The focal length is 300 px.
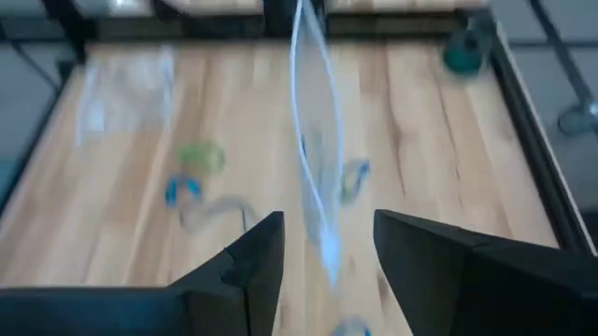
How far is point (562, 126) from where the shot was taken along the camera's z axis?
4.092 feet

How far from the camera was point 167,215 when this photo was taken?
401mm

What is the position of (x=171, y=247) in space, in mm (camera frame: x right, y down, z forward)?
(-164, 99, 381)

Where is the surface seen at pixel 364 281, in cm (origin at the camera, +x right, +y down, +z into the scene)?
(7.6, 13.2, 35.8)

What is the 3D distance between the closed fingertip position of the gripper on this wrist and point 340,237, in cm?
28.4

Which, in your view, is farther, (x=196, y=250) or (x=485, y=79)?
(x=485, y=79)

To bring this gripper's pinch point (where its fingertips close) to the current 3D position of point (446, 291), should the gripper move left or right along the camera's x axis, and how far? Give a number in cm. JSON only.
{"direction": "right", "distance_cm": 1.8}

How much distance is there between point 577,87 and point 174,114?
69.60 inches

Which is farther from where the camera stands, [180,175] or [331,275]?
[180,175]

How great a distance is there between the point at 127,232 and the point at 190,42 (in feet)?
1.16

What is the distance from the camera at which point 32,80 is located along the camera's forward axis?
0.52 metres

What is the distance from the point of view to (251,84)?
50.4 centimetres

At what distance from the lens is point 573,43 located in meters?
1.53

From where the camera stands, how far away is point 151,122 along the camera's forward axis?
0.47 m

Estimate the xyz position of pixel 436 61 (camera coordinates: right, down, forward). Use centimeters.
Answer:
(23.5, -18.8, 52.0)

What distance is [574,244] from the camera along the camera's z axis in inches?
14.11

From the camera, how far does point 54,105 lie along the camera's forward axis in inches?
19.32

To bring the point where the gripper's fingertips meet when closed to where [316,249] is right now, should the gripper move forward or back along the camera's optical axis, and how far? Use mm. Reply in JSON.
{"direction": "forward", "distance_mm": 267}

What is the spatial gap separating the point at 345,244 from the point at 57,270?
0.36 m

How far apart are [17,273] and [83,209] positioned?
0.10 meters

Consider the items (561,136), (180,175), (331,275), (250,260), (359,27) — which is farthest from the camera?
(561,136)

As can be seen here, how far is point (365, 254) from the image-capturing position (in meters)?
0.37

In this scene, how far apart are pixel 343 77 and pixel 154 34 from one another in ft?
1.15

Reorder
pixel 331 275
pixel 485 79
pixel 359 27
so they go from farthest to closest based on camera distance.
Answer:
1. pixel 359 27
2. pixel 485 79
3. pixel 331 275

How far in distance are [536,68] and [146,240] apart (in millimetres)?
1810

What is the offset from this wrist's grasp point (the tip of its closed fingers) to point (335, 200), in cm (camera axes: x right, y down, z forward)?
(3.6, 2.2, 29.6)

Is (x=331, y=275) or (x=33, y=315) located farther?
(x=331, y=275)
